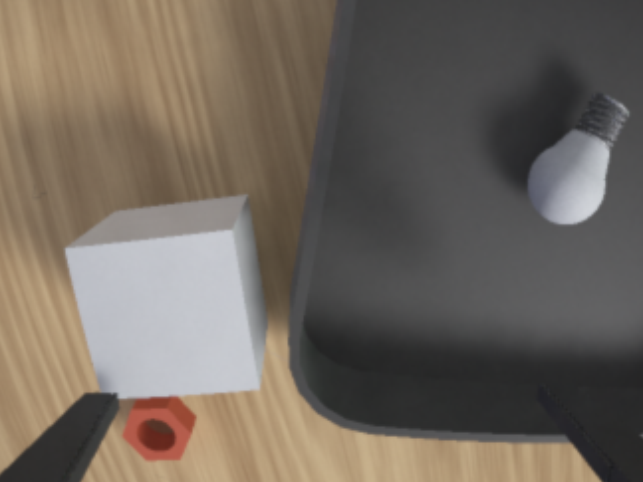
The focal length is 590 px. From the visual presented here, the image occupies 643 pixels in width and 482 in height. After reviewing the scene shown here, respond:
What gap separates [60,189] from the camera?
0.510 feet

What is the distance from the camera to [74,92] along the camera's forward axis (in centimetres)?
14.8

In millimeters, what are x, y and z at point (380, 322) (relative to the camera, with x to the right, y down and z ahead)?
(17, 23, 166)

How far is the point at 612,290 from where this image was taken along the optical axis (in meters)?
0.17

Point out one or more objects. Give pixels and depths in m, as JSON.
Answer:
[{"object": "cube", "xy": [173, 298], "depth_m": 0.125}, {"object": "nut", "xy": [155, 439], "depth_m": 0.174}, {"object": "bulb", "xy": [576, 165], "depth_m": 0.137}, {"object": "tray", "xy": [459, 145], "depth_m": 0.153}]

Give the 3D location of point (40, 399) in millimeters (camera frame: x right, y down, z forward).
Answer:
(-91, 55, 174)

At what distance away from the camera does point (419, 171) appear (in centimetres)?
15.5

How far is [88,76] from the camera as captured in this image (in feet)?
0.48

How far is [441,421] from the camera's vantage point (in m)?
0.15

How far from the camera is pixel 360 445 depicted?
18.1 centimetres

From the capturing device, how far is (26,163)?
0.15m
